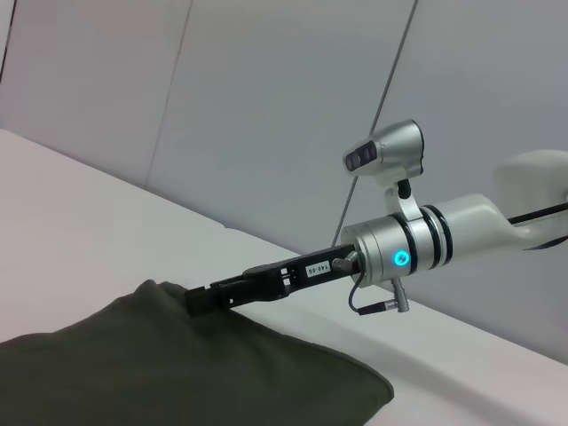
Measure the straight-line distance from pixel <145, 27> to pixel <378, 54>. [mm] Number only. 436
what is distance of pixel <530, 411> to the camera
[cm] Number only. 56.8
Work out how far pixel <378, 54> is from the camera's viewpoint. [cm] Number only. 84.3
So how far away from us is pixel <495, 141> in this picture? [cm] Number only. 79.2
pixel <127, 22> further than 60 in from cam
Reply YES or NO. NO
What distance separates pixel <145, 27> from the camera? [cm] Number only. 99.4
